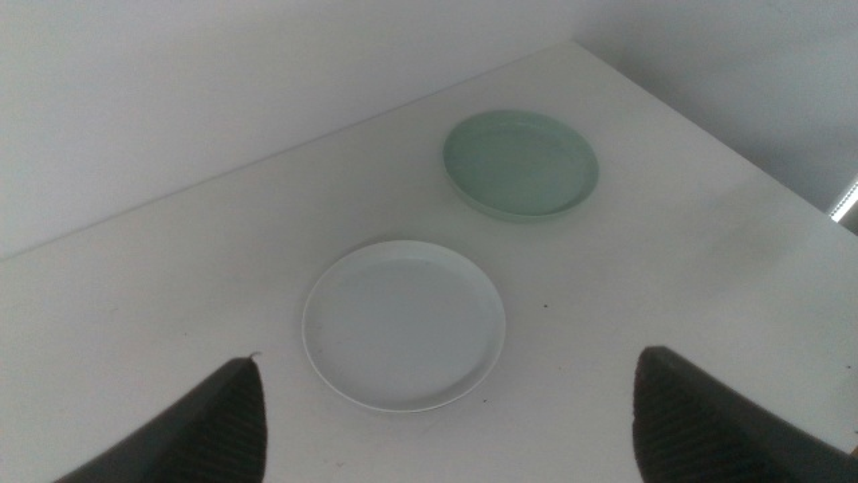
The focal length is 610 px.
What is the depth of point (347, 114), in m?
0.745
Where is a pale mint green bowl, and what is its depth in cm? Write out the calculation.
Location: (519, 161)
Edge pixels: (445, 165), (597, 165)
Apparent size = 597 - 445 = 152 px
Real size: about 17.7 cm
Distance = focal length * real size / apparent size = 610 * 17.7 / 152 = 71.0 cm
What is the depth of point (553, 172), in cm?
70.9
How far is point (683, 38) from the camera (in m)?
0.924
